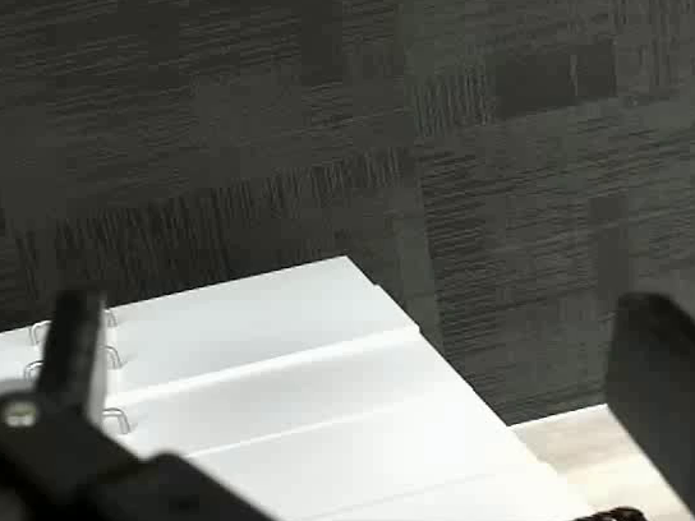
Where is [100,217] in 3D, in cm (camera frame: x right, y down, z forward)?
(-36.2, -6.3, 133.6)

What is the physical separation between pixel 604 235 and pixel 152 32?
2.567 ft

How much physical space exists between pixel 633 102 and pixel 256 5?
60.4 cm

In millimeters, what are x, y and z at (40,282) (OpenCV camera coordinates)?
(-454, 34, 1339)

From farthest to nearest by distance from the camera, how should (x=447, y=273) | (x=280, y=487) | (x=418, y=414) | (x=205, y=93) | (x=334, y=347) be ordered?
(x=447, y=273) → (x=205, y=93) → (x=334, y=347) → (x=418, y=414) → (x=280, y=487)

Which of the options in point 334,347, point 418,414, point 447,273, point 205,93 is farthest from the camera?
point 447,273

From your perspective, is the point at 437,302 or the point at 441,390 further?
the point at 437,302

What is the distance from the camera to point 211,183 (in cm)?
136.9

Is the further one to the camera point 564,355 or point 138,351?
point 564,355

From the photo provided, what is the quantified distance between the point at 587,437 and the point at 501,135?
538mm

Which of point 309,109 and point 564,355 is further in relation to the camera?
point 564,355

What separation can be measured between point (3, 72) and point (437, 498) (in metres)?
0.844

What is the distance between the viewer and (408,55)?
139.6 centimetres

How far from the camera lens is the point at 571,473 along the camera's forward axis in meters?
1.639

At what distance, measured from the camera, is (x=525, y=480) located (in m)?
0.778

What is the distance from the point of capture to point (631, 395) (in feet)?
0.543

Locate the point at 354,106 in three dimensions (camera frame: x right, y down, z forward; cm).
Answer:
(0.7, -22.7, 139.7)

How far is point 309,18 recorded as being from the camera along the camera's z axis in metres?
1.337

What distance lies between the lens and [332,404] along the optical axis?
937 millimetres

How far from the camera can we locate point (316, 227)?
1.436 m

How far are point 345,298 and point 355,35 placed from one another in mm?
409

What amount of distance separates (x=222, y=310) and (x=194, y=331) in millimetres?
63

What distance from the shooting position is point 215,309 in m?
1.214
